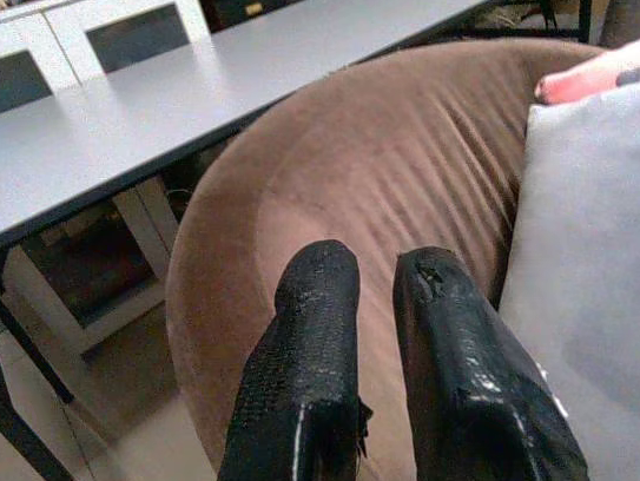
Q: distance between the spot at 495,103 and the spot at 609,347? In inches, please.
Somewhere around 15.3 inches.

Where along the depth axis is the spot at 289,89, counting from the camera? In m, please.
Close to 0.666 meters.

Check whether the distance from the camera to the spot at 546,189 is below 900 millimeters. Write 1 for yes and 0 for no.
1

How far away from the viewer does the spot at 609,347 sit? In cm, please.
Roughly 37.6 centimeters from the viewpoint.

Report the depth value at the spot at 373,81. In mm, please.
About 618 millimeters.

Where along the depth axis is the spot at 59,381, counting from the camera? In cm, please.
Somewhere near 117.8 centimeters.

